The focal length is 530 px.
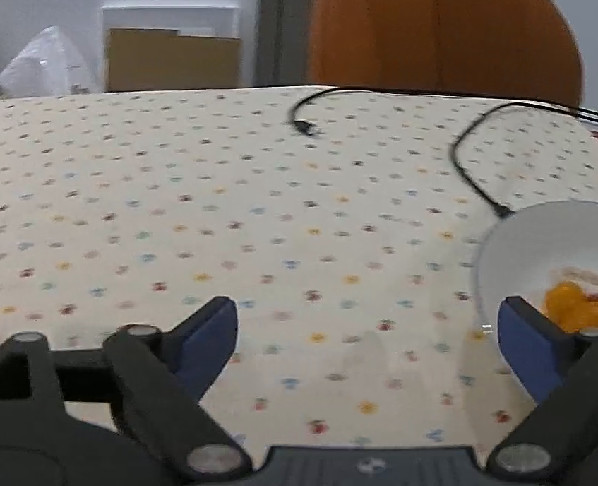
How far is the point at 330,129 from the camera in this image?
0.469m

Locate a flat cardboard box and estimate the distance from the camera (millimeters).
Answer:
(174, 58), 1593 millimeters

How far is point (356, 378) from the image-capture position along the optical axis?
0.837 ft

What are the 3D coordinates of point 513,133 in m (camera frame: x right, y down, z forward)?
(0.211, -0.106, 0.481)

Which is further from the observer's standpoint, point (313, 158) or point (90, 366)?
point (313, 158)

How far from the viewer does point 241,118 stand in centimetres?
47.7

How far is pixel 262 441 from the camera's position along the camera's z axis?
0.225m

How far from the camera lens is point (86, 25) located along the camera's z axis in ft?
5.134

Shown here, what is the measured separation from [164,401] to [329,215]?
0.289 meters

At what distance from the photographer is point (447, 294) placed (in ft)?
0.999

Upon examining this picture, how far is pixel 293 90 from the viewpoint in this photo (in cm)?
52.7

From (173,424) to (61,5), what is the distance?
1827 millimetres

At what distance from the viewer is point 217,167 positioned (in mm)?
406

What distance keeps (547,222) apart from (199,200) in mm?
238

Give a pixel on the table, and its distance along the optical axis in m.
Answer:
(164, 204), 0.365 m

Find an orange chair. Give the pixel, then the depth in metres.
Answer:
(439, 20), 0.679 metres

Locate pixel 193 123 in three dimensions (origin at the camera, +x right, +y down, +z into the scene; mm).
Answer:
(-98, -105, 463)

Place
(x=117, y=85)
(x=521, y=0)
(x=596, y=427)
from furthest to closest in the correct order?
(x=117, y=85), (x=521, y=0), (x=596, y=427)

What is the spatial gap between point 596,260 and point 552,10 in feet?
1.839

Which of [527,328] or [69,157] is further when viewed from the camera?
[69,157]
